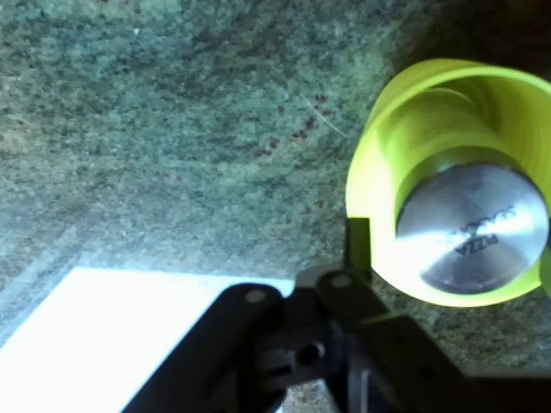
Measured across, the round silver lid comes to 0.043 m.
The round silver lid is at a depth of 0.151 m.
